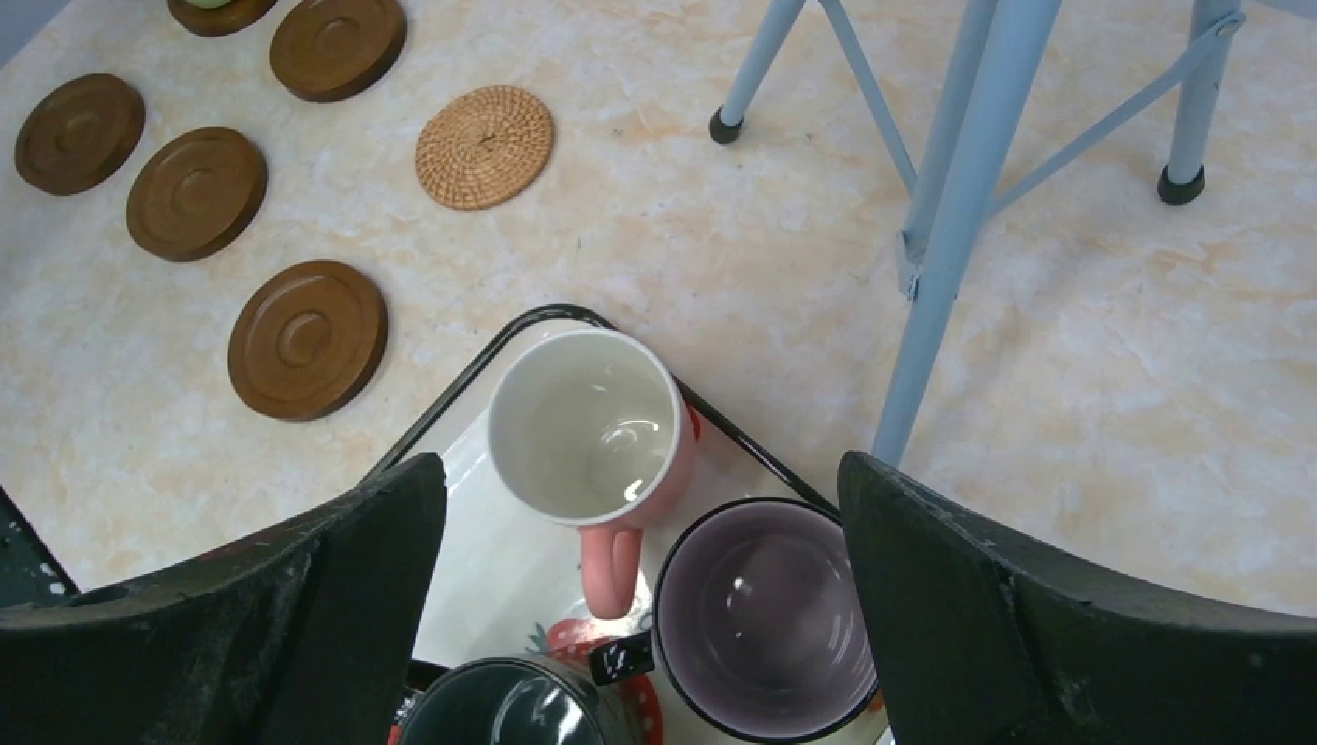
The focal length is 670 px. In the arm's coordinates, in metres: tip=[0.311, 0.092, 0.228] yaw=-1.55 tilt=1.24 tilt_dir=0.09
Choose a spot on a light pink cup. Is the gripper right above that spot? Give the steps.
Light pink cup: pixel (592, 435)
Spot straight below the gripper: (707, 548)
Gap right in the image: about -0.064 m
Gap up in the image: about 0.064 m
Image right, in the arm's axes = (cos(yaw), sin(yaw)) = (cos(-1.55), sin(-1.55)) = (0.021, -1.000)
Image up, in the arm's axes = (-sin(yaw), cos(yaw)) = (1.000, 0.021)
Move = gap right * image right + gap up * image up = -0.064 * (0.021, -1.000) + 0.064 * (1.000, 0.021) = (0.063, 0.065) m
New position = tip + move = (0.311, 0.092) + (0.063, 0.065) = (0.374, 0.157) m
Length of the move = sqrt(0.063^2 + 0.065^2) = 0.091 m
Lined up (within 0.02 m)? 0.091 >= 0.02, so no
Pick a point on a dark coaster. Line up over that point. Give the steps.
Dark coaster: pixel (308, 337)
Spot straight below the gripper: (707, 548)
Gap right in the image: about -0.262 m
Gap up in the image: about 0.144 m
Image right, in the arm's axes = (cos(yaw), sin(yaw)) = (cos(-1.55), sin(-1.55)) = (0.021, -1.000)
Image up, in the arm's axes = (-sin(yaw), cos(yaw)) = (1.000, 0.021)
Move = gap right * image right + gap up * image up = -0.262 * (0.021, -1.000) + 0.144 * (1.000, 0.021) = (0.138, 0.265) m
New position = tip + move = (0.311, 0.092) + (0.138, 0.265) = (0.449, 0.357) m
Length of the move = sqrt(0.138^2 + 0.265^2) = 0.299 m
Lined up already (within 0.02 m)? 0.299 >= 0.02, so no
